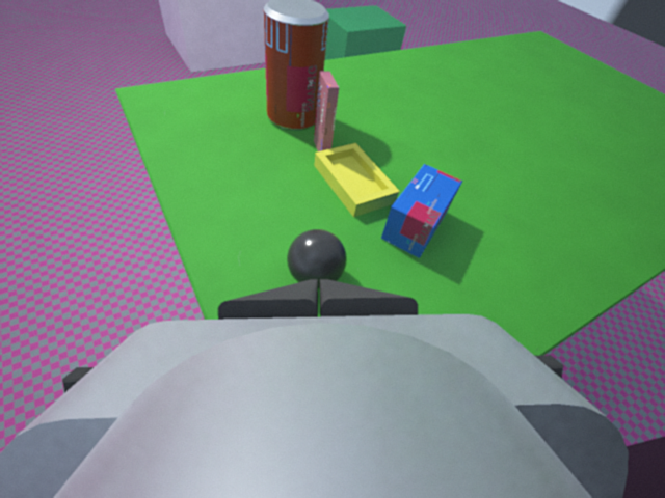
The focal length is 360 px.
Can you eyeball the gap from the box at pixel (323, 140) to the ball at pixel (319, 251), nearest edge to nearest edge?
approx. 0.137 m

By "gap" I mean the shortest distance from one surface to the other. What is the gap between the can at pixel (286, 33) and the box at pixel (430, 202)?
approx. 0.155 m

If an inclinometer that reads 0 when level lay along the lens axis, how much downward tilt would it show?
approx. 50°

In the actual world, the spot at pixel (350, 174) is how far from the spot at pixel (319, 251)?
approx. 0.148 m

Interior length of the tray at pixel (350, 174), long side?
approx. 0.071 m

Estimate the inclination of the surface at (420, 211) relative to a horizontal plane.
approx. 0°

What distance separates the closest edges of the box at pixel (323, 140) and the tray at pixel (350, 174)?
approx. 0.005 m

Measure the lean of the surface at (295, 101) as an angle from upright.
approx. 0°

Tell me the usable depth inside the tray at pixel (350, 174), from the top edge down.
approx. 0.010 m

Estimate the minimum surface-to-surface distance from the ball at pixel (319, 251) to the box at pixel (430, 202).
approx. 0.054 m

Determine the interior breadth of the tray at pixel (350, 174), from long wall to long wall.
approx. 0.036 m

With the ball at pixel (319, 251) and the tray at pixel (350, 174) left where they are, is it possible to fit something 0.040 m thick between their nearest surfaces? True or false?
true

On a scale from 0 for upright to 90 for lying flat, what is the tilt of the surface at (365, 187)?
approx. 90°

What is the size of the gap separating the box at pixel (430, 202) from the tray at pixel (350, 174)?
approx. 0.010 m

